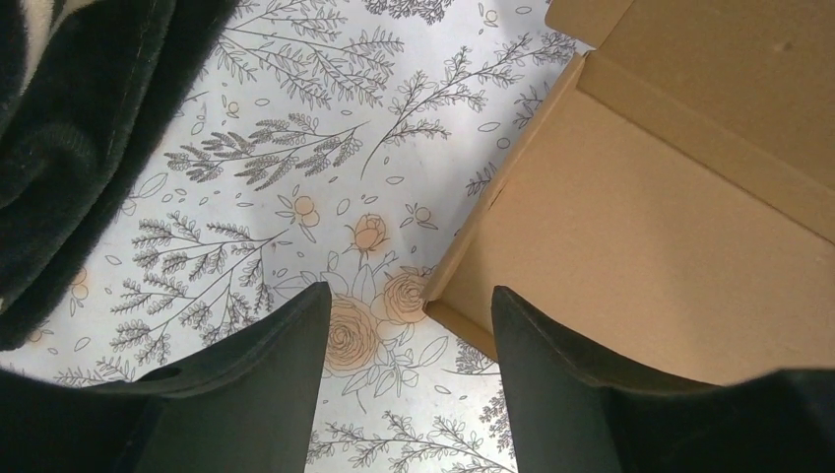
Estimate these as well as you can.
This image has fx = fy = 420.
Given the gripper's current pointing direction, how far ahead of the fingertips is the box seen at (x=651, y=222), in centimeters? 6.2cm
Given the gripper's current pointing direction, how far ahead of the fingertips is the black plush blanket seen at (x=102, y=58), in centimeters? 12.5cm
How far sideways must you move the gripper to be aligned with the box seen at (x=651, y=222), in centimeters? Right 11.8cm
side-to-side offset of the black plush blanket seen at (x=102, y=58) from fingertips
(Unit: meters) Left 0.159m
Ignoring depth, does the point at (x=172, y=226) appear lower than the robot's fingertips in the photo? No
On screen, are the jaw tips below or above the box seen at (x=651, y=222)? Below
